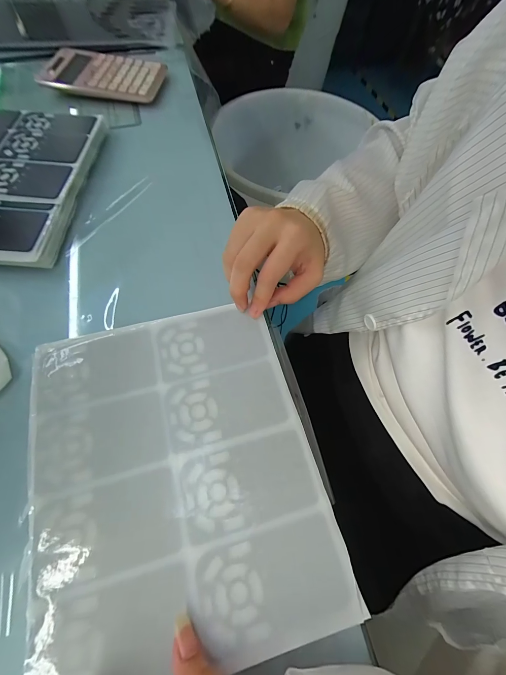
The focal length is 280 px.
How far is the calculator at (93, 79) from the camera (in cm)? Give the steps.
Opposite edges: (41, 69), (162, 85)
Physical size ≈ 20.7 cm
Size in pixels = √((162 − 41)² + (85 − 69)²) = 122 px
Distance from the camera = focal length × physical size / size in pixels = 280 × 20.7 / 122 = 47.5 cm
